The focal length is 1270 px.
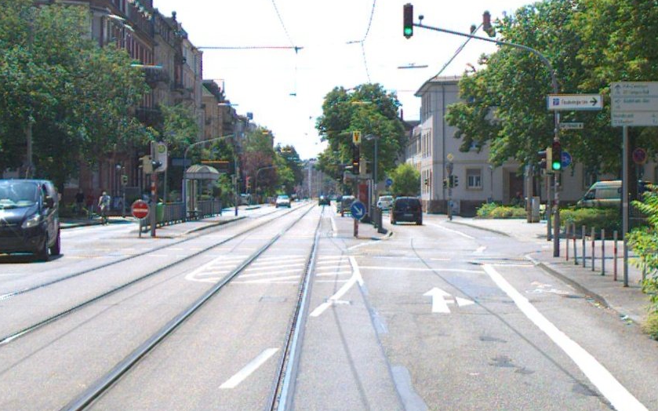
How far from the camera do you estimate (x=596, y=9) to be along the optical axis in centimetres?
4317

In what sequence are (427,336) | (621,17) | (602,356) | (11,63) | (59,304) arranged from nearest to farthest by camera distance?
(602,356)
(427,336)
(59,304)
(621,17)
(11,63)

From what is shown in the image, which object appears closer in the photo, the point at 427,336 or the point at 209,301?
the point at 427,336

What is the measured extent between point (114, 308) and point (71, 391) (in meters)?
7.62

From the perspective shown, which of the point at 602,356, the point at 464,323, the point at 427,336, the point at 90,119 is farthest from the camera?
the point at 90,119

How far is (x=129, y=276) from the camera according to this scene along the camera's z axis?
80.2 ft

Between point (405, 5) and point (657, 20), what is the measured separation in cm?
1074

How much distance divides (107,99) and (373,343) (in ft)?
221

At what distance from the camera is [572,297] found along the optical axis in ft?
69.8

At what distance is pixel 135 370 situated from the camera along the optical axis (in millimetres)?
11200

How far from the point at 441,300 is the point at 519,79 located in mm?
35143

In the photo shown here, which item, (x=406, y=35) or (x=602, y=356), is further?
(x=406, y=35)

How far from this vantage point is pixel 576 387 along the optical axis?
34.0ft

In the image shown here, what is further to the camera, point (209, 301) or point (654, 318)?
point (209, 301)

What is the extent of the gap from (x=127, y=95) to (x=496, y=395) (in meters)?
70.5

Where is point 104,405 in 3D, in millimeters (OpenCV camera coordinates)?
(-1612, 1378, 9294)

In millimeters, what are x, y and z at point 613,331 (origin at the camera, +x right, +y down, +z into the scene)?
(3542, 1496, 15566)

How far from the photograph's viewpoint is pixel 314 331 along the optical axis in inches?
566

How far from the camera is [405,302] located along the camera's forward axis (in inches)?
755

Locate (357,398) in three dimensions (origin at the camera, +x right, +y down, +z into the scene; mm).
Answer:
(221, 1404, 9674)

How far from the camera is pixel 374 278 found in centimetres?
2458

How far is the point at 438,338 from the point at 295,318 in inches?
98.7

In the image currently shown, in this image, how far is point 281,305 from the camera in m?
17.9
